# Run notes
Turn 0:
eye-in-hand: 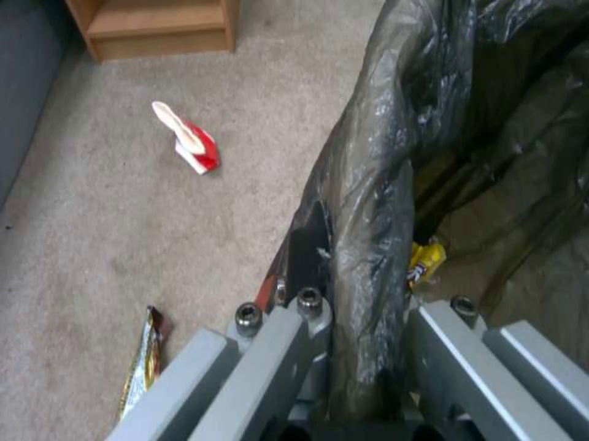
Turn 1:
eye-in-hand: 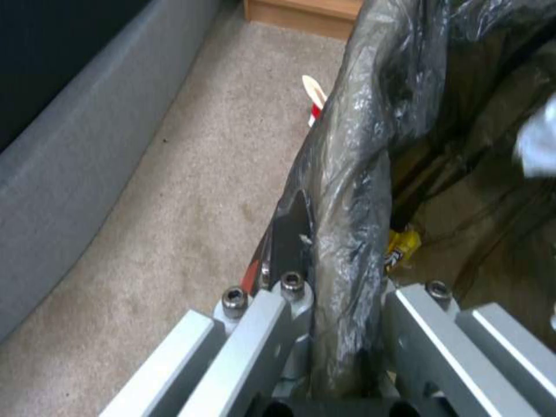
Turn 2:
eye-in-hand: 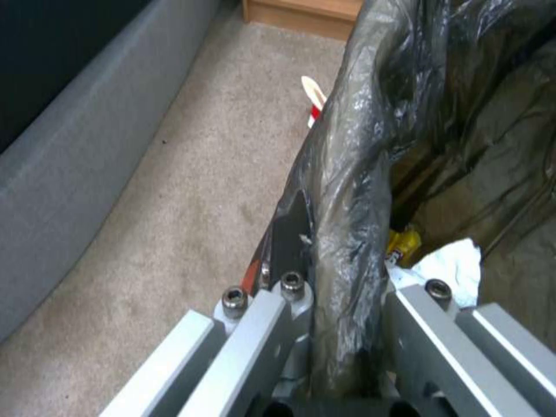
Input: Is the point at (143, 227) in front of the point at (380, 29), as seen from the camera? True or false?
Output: False
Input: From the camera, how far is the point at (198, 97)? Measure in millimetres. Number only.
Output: 744
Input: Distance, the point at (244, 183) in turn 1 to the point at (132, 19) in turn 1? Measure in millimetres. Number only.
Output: 314
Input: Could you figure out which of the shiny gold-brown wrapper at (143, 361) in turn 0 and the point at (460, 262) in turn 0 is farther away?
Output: shiny gold-brown wrapper at (143, 361) in turn 0
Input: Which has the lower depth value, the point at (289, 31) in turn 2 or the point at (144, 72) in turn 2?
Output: point at (144, 72) in turn 2
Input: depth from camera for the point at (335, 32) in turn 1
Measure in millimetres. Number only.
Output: 832
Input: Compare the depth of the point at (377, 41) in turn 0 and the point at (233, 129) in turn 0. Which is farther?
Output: point at (233, 129) in turn 0
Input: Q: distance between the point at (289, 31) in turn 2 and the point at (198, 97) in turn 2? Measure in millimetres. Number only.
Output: 332
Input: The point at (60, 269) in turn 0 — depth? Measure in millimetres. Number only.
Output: 560
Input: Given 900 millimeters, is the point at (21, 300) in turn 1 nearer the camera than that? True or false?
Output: True
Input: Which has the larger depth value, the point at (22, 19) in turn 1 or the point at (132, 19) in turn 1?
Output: point at (132, 19) in turn 1
